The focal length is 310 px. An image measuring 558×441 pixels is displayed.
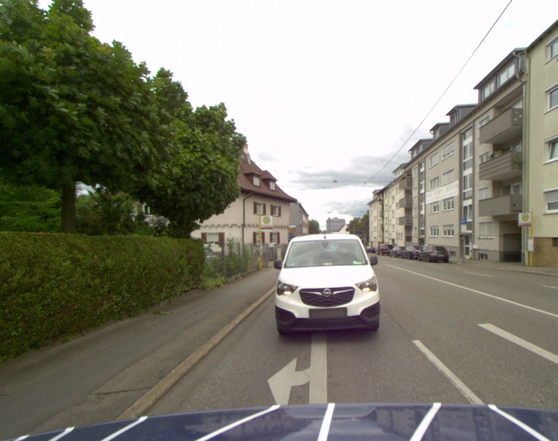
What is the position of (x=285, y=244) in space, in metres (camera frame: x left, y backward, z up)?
(-1.02, -32.24, -2.48)

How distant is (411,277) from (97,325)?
11996mm

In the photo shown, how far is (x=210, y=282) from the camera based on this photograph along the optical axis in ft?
37.1

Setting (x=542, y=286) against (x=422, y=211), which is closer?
(x=542, y=286)

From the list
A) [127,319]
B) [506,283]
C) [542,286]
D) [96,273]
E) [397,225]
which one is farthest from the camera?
[397,225]

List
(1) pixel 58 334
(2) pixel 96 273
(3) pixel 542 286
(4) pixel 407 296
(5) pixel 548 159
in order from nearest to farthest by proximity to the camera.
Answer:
(1) pixel 58 334 < (2) pixel 96 273 < (4) pixel 407 296 < (3) pixel 542 286 < (5) pixel 548 159

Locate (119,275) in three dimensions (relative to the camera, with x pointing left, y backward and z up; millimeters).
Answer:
(2744, -6103, -1004)

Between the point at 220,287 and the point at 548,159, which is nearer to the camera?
the point at 220,287

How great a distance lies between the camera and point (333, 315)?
15.3ft

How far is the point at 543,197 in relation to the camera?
16.0 meters

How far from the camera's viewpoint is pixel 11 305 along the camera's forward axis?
420 centimetres

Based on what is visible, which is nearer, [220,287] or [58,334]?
[58,334]

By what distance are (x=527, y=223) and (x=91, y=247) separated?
20.8 metres

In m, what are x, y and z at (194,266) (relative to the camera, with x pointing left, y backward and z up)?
(2.33, -9.54, -1.36)

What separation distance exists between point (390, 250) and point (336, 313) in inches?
1648

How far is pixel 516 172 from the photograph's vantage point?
1839 cm

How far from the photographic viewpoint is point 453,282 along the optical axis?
11.3m

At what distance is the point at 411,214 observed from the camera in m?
46.1

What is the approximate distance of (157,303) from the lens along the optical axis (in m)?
7.59

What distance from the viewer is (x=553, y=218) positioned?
1520 centimetres

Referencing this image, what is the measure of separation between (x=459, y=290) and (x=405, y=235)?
133 feet

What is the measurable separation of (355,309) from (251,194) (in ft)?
85.1

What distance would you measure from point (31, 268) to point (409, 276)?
44.2 ft
